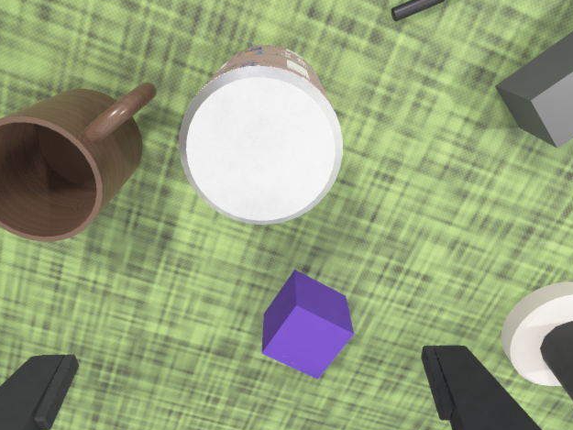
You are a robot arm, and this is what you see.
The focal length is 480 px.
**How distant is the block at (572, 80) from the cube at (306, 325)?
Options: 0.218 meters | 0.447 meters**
0.218 meters

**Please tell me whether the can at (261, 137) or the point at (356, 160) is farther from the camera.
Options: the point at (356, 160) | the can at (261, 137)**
the point at (356, 160)

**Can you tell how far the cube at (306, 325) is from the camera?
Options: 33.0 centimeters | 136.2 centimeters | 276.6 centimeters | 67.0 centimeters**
33.0 centimeters

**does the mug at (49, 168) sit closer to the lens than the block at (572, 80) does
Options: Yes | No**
No

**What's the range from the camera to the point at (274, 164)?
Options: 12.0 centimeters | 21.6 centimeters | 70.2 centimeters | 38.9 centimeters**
21.6 centimeters

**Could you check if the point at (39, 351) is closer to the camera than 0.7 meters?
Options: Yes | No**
Yes

